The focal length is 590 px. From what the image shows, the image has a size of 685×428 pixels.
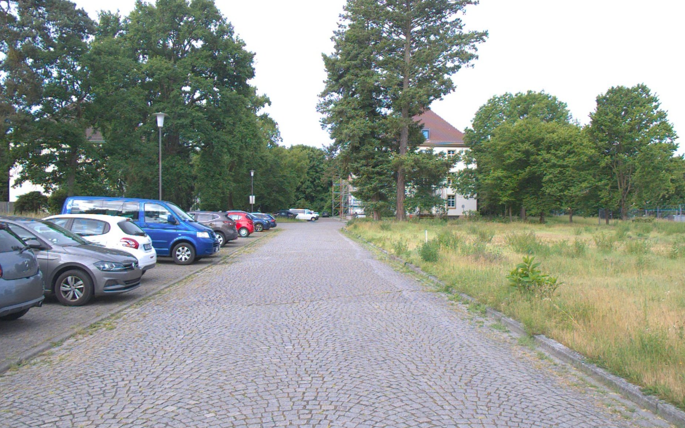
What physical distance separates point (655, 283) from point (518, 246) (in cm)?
882

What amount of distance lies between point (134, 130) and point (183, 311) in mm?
63220

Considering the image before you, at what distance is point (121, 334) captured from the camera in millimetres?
7877

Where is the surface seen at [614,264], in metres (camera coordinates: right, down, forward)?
(7.05, 1.24, 15.35)

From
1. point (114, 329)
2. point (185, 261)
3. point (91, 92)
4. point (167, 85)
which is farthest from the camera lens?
point (167, 85)

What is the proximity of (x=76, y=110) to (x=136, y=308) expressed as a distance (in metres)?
51.9

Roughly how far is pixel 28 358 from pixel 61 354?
0.39 meters

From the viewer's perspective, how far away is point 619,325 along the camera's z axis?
23.6 feet

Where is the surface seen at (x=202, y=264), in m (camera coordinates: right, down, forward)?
(-4.50, 1.53, 19.17)

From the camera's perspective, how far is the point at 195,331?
8.02 metres

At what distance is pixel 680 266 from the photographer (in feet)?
49.0

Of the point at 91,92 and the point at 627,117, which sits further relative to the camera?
the point at 91,92

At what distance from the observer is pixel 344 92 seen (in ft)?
203

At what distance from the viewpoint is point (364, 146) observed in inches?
2335

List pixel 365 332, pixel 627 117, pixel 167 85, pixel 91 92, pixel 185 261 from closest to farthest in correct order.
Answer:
pixel 365 332, pixel 185 261, pixel 627 117, pixel 91 92, pixel 167 85

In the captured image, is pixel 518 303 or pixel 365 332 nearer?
pixel 365 332

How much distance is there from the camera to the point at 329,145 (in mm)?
64580

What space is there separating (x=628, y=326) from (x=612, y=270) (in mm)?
7916

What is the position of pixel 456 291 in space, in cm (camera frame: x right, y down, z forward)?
(228, 147, 1186)

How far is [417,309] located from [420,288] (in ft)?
8.65

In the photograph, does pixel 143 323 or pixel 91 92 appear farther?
pixel 91 92

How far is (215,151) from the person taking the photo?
6514 cm

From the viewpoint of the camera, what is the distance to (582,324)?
763 cm
